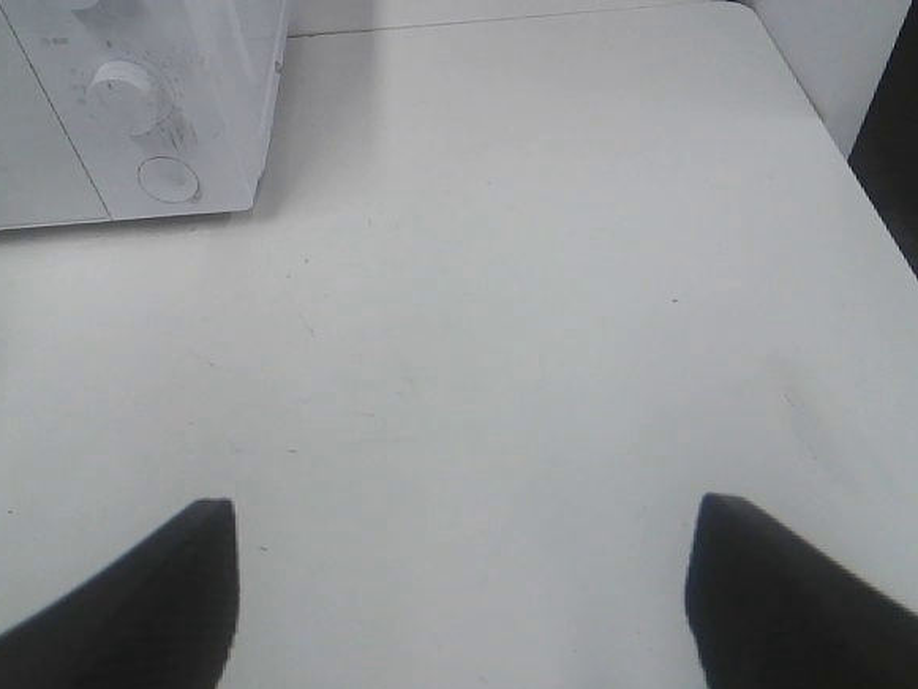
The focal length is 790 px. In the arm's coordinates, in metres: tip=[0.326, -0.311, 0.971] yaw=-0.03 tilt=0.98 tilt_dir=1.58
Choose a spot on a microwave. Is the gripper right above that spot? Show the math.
Microwave: at (106, 109)
Spot straight below the gripper: below the picture
Offset right in the picture ≈ -0.198 m
Offset up in the picture ≈ 0.318 m
Picture right, in the arm's axes = (cos(yaw), sin(yaw)) = (cos(-0.03), sin(-0.03)) = (1.000, -0.030)
Picture up, in the arm's axes = (-sin(yaw), cos(yaw)) = (0.030, 1.000)
Move = offset right * picture right + offset up * picture up = -0.198 * (1.000, -0.030) + 0.318 * (0.030, 1.000) = (-0.188, 0.324) m
Target = tip + move = (0.326, -0.311) + (-0.188, 0.324) = (0.138, 0.013) m
Length of the move = sqrt((-0.188)^2 + 0.324^2) = 0.375 m
Lined up (within 0.02 m)? 0.375 >= 0.02, so no
